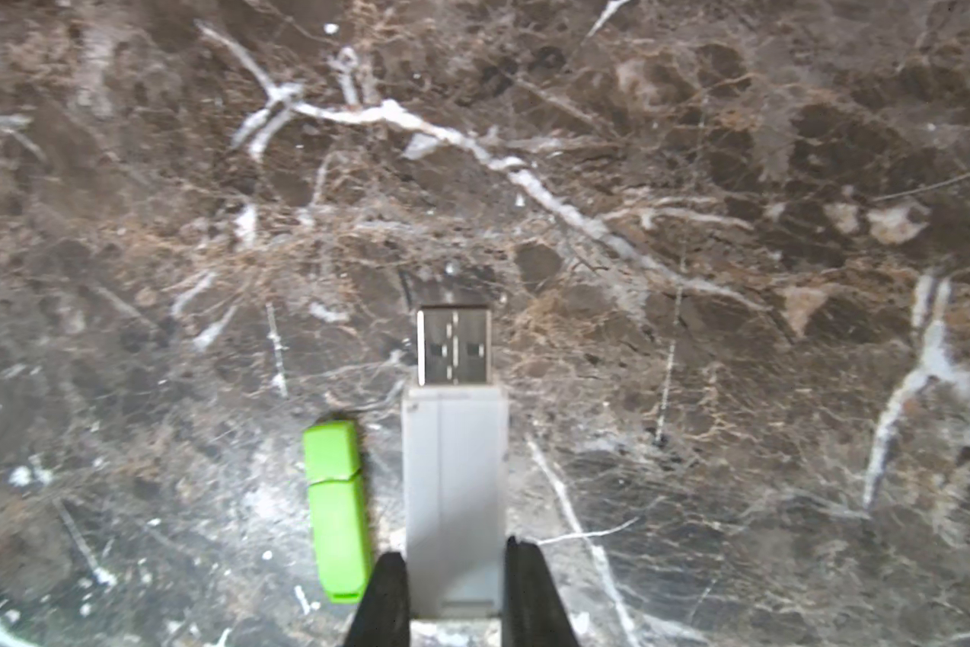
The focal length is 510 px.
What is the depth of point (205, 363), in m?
0.206
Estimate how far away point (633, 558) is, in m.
0.175
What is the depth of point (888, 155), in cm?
16.1
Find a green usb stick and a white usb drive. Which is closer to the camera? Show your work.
Green usb stick: pixel (331, 443), depth ≈ 18.7 cm
White usb drive: pixel (453, 408), depth ≈ 9.0 cm
Comparison: 9.0 < 18.7
Closer: white usb drive
